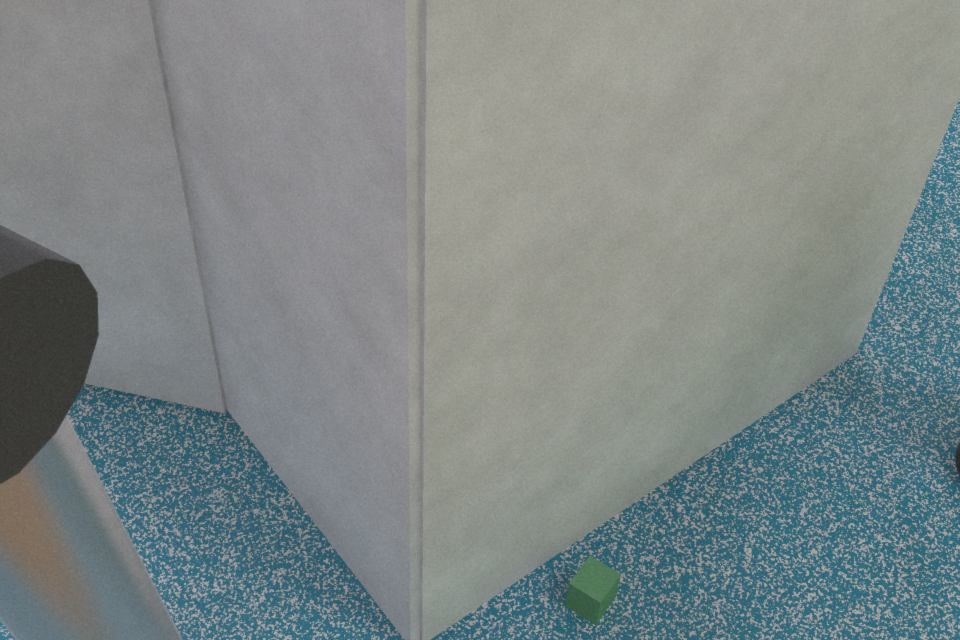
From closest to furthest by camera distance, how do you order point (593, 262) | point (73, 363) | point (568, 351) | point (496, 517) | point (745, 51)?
point (73, 363) → point (745, 51) → point (593, 262) → point (568, 351) → point (496, 517)

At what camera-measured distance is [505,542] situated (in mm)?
968

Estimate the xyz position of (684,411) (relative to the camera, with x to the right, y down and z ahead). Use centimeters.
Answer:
(14.5, 6.5, 101.4)

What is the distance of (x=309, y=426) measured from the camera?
0.943 metres

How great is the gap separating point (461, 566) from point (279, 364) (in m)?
0.180

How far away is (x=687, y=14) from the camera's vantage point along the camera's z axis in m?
0.673

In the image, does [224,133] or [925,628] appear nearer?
[224,133]

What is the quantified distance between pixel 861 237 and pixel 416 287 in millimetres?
435

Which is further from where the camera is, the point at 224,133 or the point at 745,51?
the point at 224,133

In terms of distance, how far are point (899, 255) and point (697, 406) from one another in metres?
0.320

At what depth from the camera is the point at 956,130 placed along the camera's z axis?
1336 mm

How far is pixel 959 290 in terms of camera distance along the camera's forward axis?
1215 mm

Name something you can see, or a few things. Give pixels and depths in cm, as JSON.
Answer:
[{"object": "block", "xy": [592, 590], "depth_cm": 99.0}]

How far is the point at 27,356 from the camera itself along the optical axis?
42.1 centimetres

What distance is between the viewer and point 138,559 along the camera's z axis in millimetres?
602

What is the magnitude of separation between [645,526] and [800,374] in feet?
0.583

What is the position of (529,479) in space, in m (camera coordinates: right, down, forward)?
(0.032, 0.103, 0.922)

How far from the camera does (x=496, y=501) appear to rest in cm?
91.2
